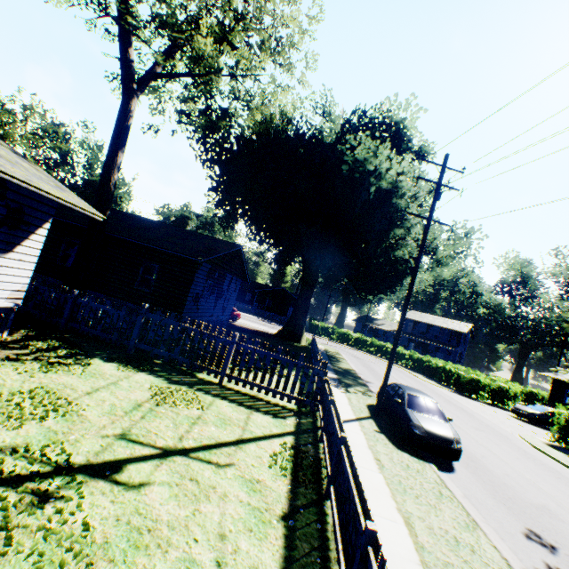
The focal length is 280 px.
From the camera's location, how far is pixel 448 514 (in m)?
6.32

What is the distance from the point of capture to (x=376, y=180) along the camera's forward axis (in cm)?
1916

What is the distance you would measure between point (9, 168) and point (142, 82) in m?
10.0

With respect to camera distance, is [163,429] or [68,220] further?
[68,220]

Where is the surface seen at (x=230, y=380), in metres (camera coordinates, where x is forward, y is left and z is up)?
(10.63, 2.01, -3.57)

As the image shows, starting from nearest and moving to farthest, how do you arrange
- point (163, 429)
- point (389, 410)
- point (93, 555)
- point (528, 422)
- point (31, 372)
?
point (93, 555) < point (163, 429) < point (31, 372) < point (389, 410) < point (528, 422)

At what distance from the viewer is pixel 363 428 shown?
399 inches

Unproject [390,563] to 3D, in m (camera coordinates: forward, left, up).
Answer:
(4.48, -1.67, -4.39)

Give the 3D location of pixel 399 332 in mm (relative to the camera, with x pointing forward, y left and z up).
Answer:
(12156, -4919, -2032)

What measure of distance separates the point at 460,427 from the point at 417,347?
4327 centimetres

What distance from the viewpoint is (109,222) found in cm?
1694

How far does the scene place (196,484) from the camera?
16.6ft

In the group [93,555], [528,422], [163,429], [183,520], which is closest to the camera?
[93,555]

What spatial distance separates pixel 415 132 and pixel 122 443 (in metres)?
34.8

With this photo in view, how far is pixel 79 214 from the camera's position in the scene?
16.9 m

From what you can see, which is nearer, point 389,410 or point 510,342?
point 389,410

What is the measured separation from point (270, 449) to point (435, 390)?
2356 cm

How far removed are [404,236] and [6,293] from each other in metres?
24.6

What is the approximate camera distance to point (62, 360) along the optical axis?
8.47m

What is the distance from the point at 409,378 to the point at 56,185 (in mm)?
30573

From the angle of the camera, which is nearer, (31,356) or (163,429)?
(163,429)

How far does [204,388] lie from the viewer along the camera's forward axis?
9.66m

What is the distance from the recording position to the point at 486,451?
12.2 meters
